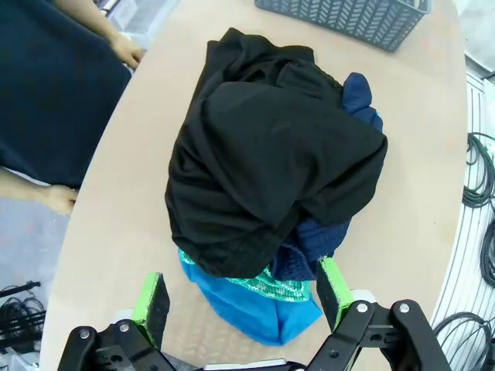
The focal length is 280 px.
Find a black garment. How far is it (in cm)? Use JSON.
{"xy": [268, 154], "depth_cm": 22.3}
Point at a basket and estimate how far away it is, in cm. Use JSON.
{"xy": [382, 23], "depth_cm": 36.2}
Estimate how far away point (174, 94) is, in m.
0.413
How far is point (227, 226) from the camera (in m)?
0.226
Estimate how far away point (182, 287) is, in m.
0.365
